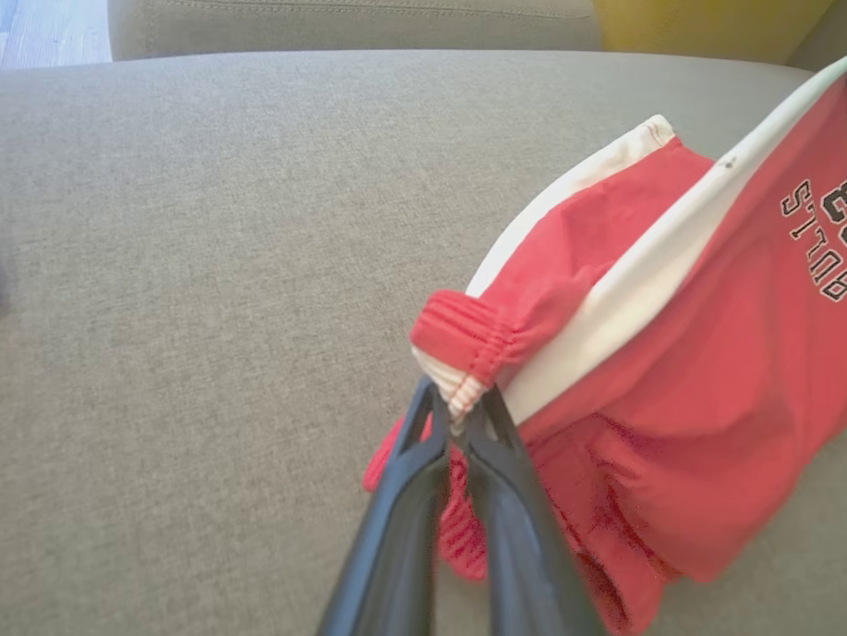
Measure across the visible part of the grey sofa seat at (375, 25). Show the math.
Actual span ≈ 55.8 cm
Opposite edges: (109, 25), (595, 25)
Span in the image = 595 − 109 = 486 px
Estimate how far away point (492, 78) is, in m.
0.326
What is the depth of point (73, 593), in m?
0.128
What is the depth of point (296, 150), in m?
0.239
